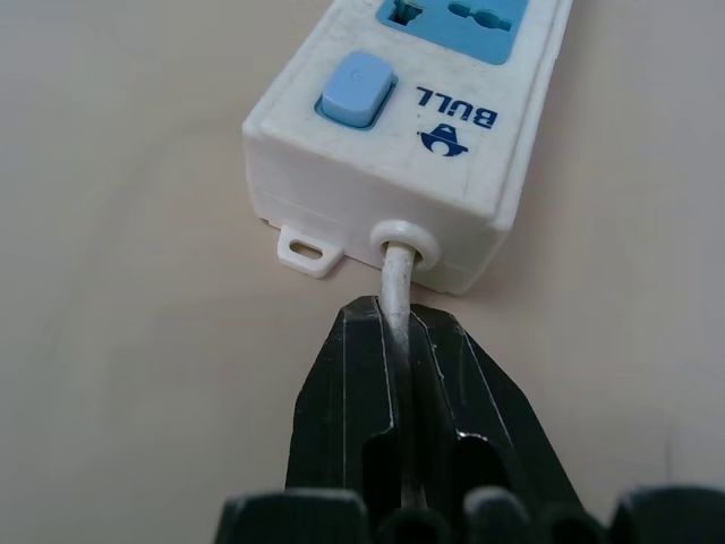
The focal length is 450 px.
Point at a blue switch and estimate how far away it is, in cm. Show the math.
Position in the image: (357, 85)
Edges: (331, 76), (383, 104)
Size in the image = √((383 − 331)² + (104 − 76)²) = 59 px
Actual size ≈ 1.3 cm
Depth = focal length × actual size / size in the image = 450 × 1.3 / 59 = 9.9 cm
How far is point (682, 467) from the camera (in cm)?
11.3
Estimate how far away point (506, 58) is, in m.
0.12
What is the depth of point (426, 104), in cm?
10.0
